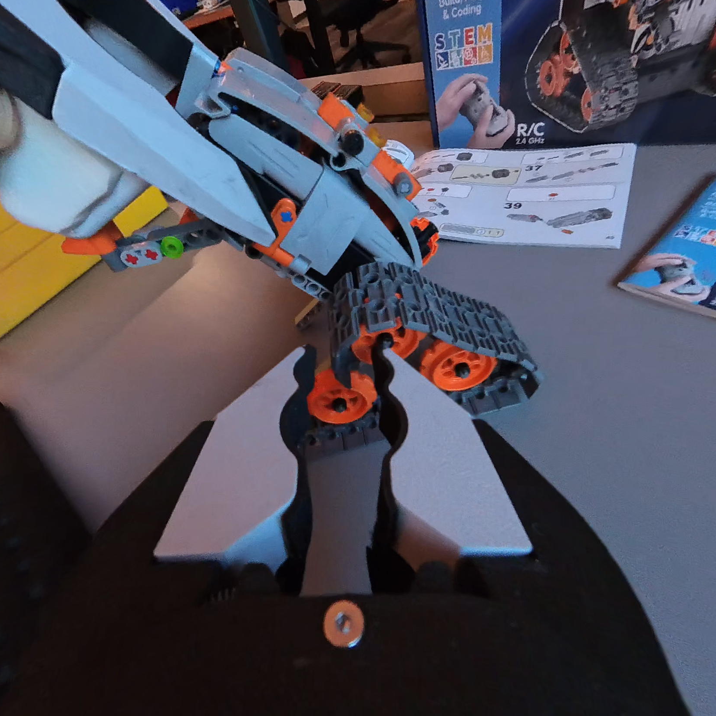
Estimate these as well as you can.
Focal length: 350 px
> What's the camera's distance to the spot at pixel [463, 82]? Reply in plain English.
About 31 centimeters.
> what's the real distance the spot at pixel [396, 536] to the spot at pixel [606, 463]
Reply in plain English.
I'd say 13 centimeters.
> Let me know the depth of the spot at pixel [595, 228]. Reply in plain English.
The depth is 24 centimeters.
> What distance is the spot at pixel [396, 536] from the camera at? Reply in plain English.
Somewhere near 7 centimeters.
